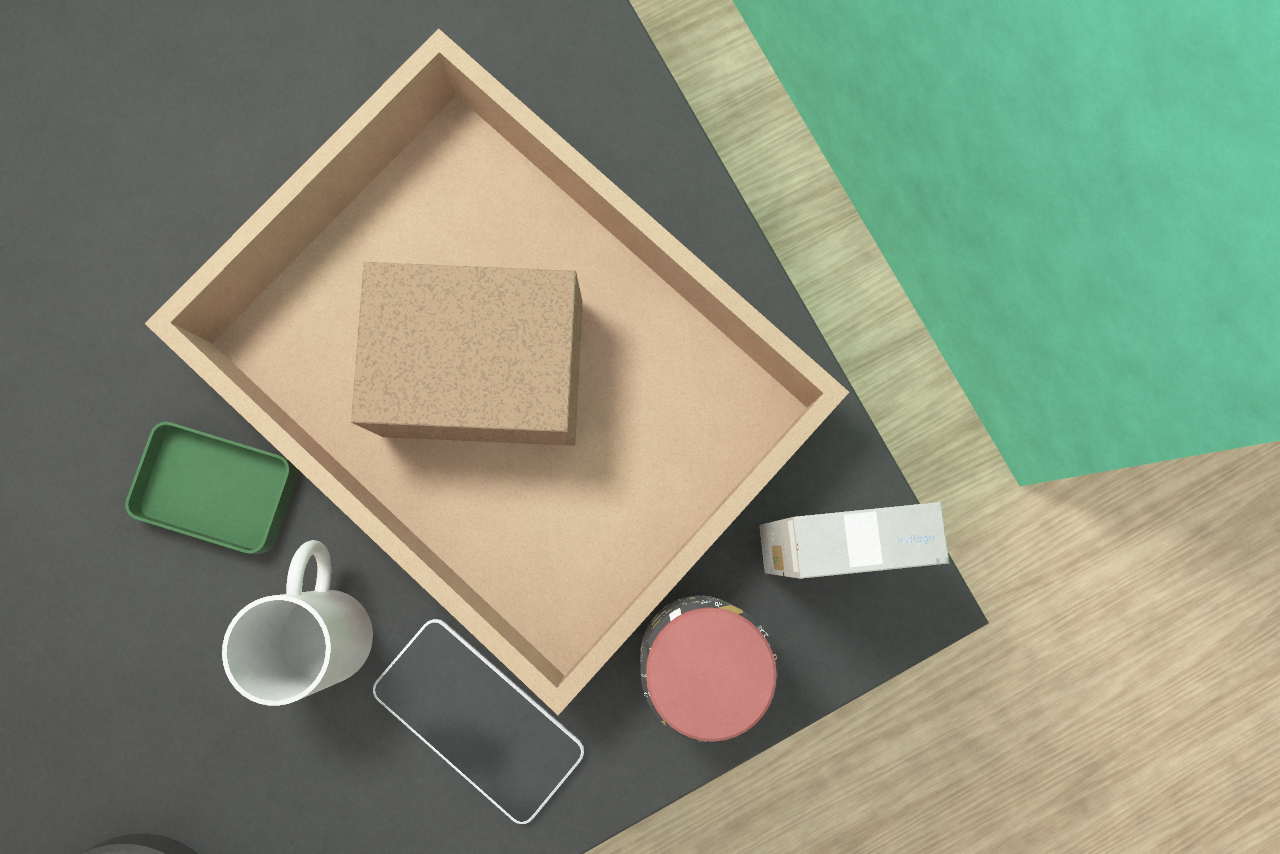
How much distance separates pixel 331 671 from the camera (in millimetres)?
679

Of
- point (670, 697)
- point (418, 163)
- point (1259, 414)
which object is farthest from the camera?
point (1259, 414)

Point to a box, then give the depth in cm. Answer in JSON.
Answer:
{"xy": [855, 541], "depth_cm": 60.9}

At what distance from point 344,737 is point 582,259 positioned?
40.5 cm

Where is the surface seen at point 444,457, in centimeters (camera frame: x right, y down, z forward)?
(-15.0, 2.3, 78.5)

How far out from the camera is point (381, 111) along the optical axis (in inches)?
29.36

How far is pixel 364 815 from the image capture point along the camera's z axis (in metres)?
0.756

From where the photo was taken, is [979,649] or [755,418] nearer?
[755,418]

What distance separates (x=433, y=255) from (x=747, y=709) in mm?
420

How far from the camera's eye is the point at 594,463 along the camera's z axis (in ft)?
2.576

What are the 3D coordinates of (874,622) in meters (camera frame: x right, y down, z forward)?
(0.177, 0.148, 0.774)

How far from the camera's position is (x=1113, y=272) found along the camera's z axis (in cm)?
100.6

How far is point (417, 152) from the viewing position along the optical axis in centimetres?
81.5

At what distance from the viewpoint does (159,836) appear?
0.747m

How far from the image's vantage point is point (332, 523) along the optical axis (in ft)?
2.566

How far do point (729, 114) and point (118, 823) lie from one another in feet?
4.087

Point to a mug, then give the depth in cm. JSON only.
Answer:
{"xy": [293, 640], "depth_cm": 76.7}

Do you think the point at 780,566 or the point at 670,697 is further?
the point at 780,566

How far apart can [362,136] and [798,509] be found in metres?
0.428
